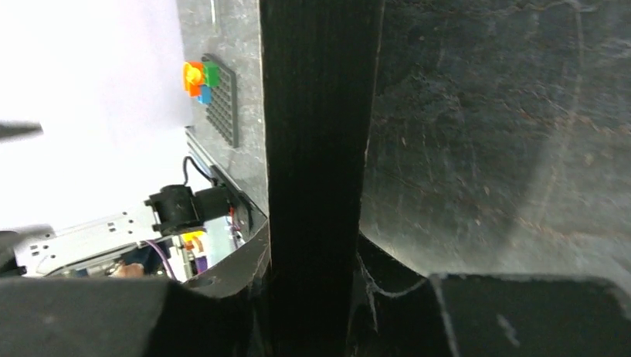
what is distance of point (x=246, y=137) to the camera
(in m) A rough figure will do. Approximately 0.54 m.
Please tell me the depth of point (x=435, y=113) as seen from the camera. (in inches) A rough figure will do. Point (x=435, y=113) sits about 9 in away.
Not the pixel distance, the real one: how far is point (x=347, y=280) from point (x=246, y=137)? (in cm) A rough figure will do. ~47 cm
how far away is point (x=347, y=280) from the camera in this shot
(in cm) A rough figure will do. It's roughly 9 cm from the lens.
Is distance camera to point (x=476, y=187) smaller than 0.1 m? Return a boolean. False
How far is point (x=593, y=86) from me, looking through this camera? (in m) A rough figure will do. Looks like 0.15 m.
